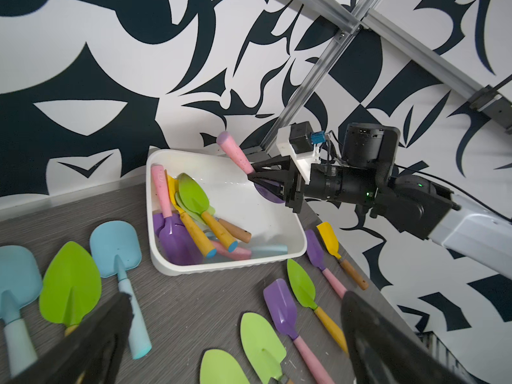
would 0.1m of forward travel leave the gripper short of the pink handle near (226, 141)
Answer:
yep
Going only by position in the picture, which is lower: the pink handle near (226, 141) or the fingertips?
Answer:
the fingertips
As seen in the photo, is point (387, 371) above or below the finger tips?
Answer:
below
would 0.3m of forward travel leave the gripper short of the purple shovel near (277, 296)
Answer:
nope
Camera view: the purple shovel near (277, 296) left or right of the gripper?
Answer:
right
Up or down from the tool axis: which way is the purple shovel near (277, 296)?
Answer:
down
